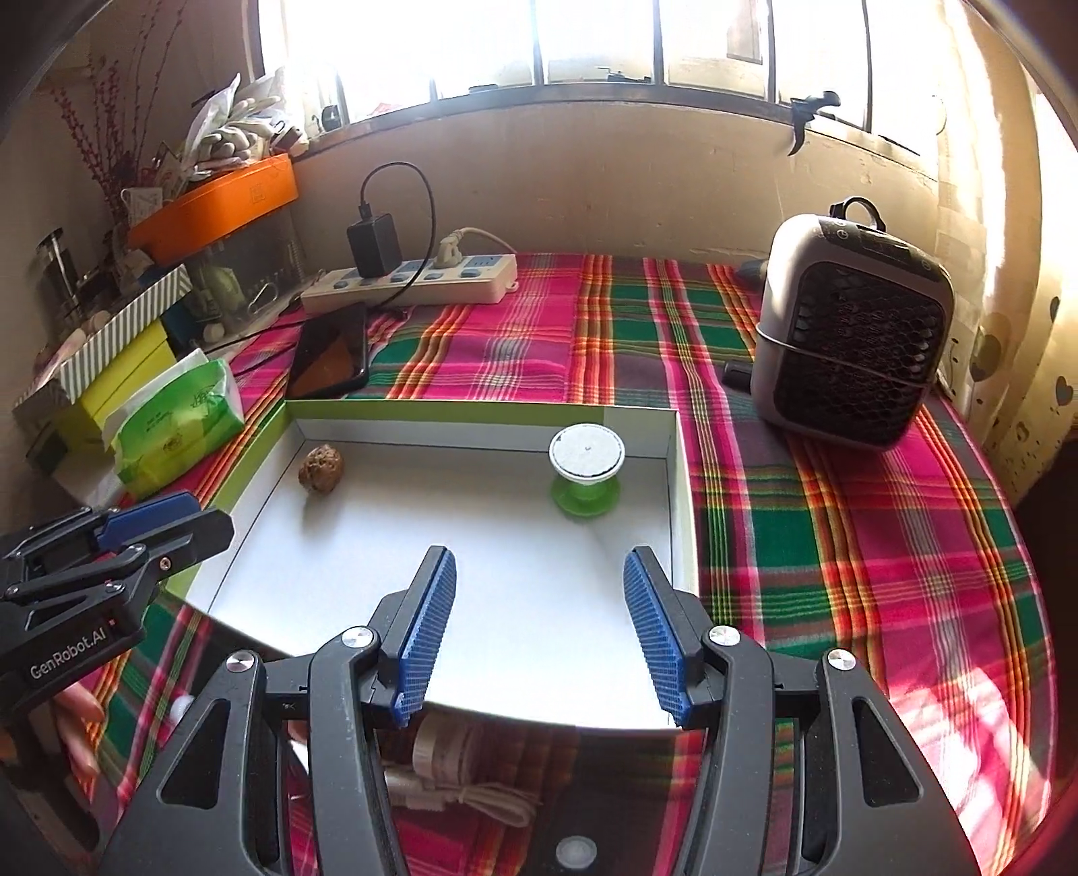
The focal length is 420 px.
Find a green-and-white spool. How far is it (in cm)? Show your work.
Location: (585, 451)
Edge pixels: (587, 423), (587, 517)
Span in pixels = 517 - 423 = 94 px
Actual span ≈ 4.4 cm
Depth = focal length * actual span / span in pixels = 420 * 4.4 / 94 = 19.7 cm
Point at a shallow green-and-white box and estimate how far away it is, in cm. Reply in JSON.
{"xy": [540, 640], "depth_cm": 15.6}
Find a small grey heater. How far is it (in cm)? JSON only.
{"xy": [855, 315], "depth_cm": 15.4}
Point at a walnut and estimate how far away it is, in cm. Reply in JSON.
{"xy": [323, 466], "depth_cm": 20.6}
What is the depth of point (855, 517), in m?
0.176
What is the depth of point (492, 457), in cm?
22.7
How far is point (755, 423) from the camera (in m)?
0.231
